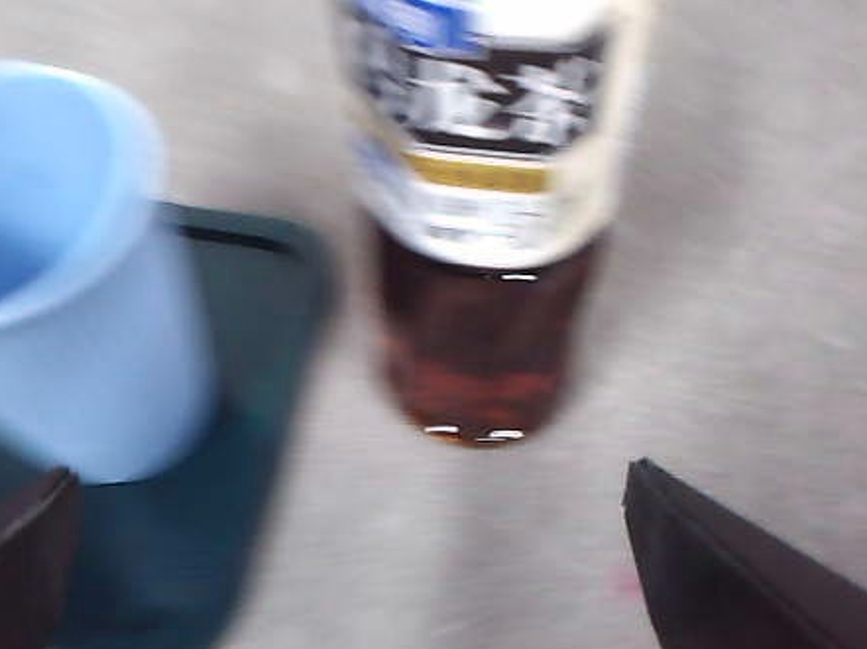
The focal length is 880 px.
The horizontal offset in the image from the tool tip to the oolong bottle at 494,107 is 24 millimetres right.
